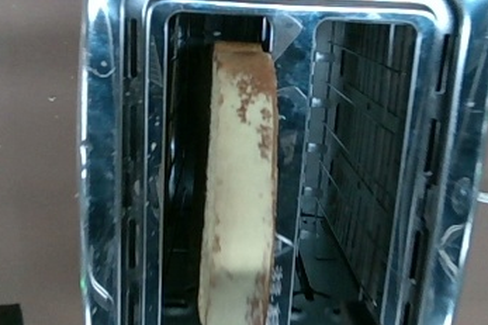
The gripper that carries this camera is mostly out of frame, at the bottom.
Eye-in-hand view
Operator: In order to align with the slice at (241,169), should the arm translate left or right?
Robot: right
